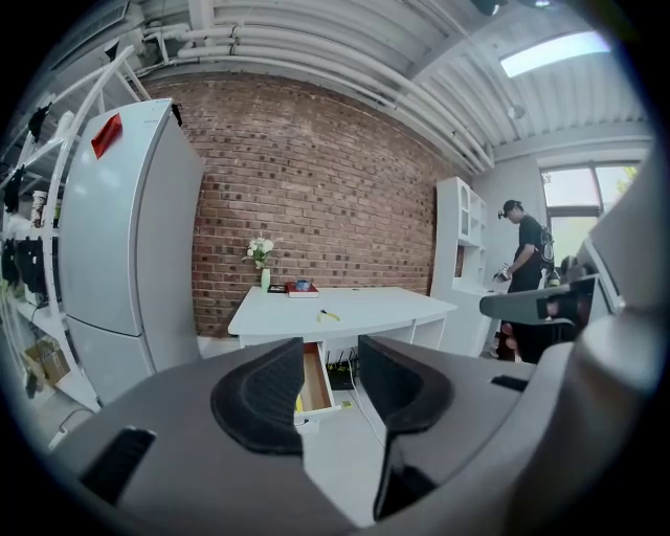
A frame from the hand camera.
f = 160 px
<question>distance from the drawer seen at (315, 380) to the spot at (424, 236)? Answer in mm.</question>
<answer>Best guess: 1640 mm.</answer>
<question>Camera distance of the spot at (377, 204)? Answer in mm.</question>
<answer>Depth: 1263 mm.</answer>
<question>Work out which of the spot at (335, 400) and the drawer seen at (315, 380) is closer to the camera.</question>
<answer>The drawer seen at (315, 380), it seems.</answer>
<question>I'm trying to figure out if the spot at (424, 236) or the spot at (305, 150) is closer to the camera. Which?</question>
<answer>Going with the spot at (305, 150).</answer>
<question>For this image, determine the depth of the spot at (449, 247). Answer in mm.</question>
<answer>Around 1398 mm.</answer>
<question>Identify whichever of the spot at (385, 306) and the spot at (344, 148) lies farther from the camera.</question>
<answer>My answer is the spot at (344, 148).</answer>
